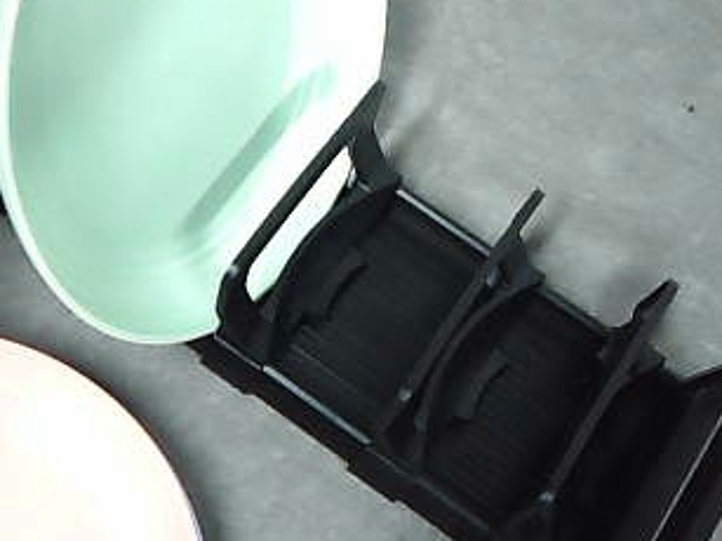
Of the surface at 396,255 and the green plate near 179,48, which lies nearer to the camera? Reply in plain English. Checking the surface at 396,255 against the green plate near 179,48, the one with less depth is the green plate near 179,48.
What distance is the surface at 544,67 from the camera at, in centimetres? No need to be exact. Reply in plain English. Along the camera's viewing axis, the surface at 544,67 is 53 cm out.
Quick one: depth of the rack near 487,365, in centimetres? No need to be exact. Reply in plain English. The distance between the lens and the rack near 487,365 is 45 cm.
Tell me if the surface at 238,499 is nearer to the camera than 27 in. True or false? true
